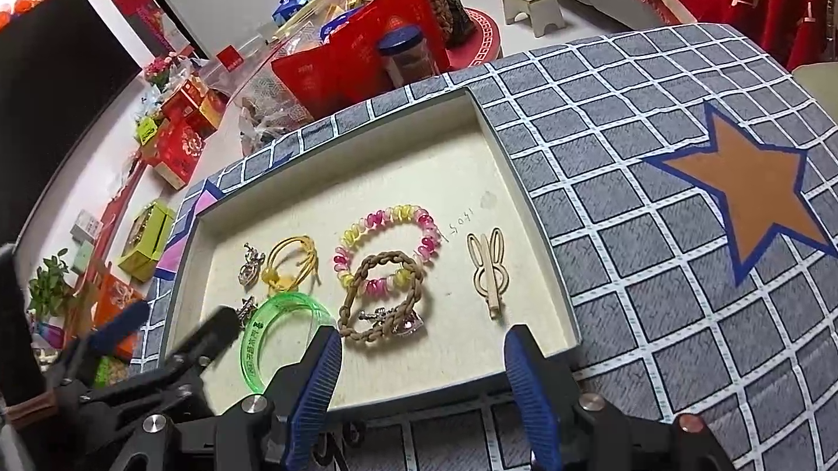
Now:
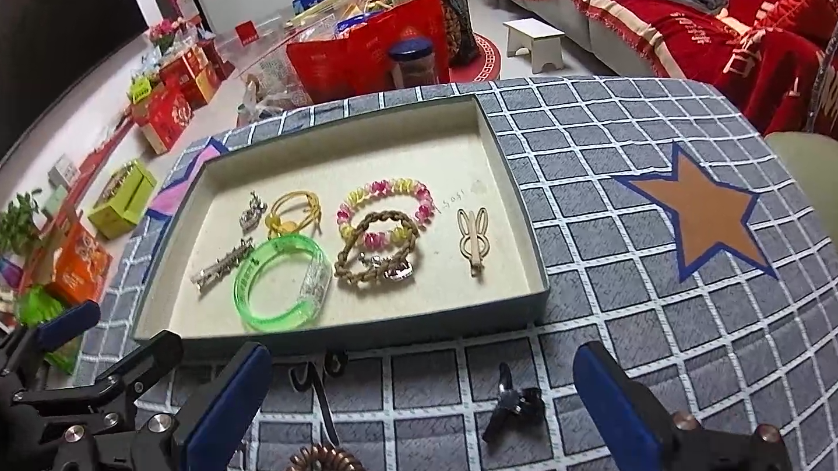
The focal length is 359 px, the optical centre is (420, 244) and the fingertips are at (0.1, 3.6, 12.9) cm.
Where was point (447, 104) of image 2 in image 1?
[440, 103]
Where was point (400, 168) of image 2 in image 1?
[398, 190]
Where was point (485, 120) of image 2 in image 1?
[483, 116]
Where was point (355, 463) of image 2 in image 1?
out of view
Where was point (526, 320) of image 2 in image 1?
[560, 365]
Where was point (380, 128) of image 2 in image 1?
[370, 145]
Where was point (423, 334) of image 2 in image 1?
[443, 396]
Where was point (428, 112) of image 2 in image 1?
[420, 117]
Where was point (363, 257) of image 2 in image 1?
[365, 313]
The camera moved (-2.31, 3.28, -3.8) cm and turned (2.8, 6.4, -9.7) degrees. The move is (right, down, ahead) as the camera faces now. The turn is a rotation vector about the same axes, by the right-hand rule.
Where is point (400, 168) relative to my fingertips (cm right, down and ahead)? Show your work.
Same point in image 1: (398, 190)
Lens distortion: small
Without the rotation = (398, 190) rotated by (-2.8, -6.4, 9.7) degrees = (366, 201)
Shift in x = 366 - 400 = -34 px
Pixels from centre = 366 - 420 = -54 px
Depth = (focal length * move right - pixels from centre * move ahead) / shift = (359 * (-2.31) - (-54) * (-3.8)) / (-34) = (-829.29 - 205.2) / (-34) = -1034.49 / (-34) = 30.4 cm
Right of the camera = (x - centre x) * depth / focal length = (400 - 420) * 30.4 / 359 = -1.7 cm
Down from the camera = (y - centre y) * depth / focal length = (168 - 244) * 30.4 / 359 = -6.4 cm
Offset = (right, down, depth) - fingertips = (-1.7, -6.4, 30.4) - (0.1, 3.6, 12.9) = (-1.8, -10.0, 17.5) cm
Would closing now pinch that exact spot? no
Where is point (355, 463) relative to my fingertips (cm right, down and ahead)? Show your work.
Same point in image 1: out of view, so can't triangulate
Estimated depth ≈ 15.6 cm
Right of the camera ≈ -3.3 cm
Down from the camera ≈ 11.1 cm
Offset = (right, down, depth) - fingertips = (-3.3, 11.1, 15.6) - (0.1, 3.6, 12.9) = (-3.4, 7.5, 2.7) cm
Would closing now pinch that exact spot? no
